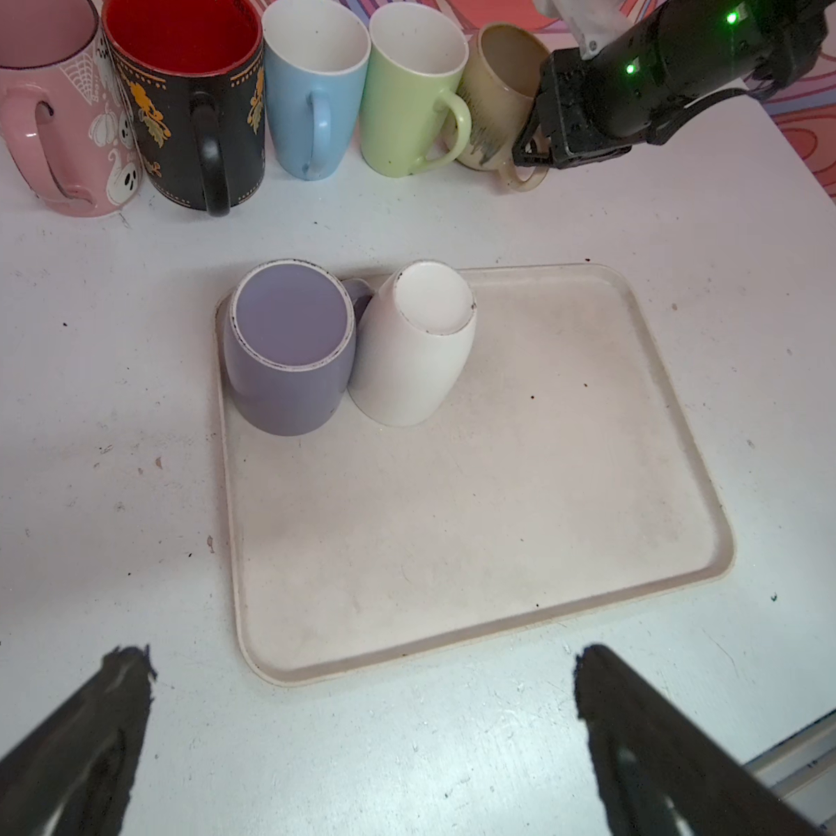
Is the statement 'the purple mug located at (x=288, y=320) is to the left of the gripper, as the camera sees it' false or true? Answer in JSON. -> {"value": "true"}
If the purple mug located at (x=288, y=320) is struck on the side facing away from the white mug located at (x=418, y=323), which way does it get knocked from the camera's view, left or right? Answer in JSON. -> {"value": "right"}
